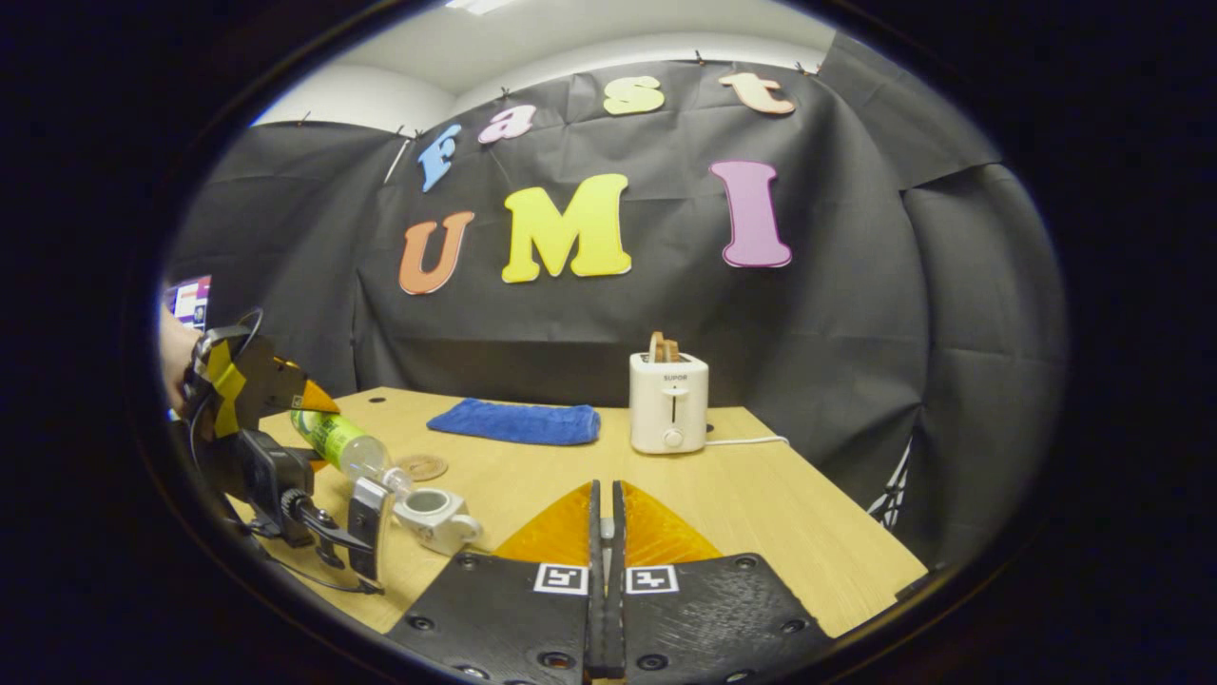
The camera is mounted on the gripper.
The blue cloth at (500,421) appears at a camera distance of 57.6cm.
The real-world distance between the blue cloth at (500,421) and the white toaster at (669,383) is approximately 35.8cm.
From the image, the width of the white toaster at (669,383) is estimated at 12.4cm.
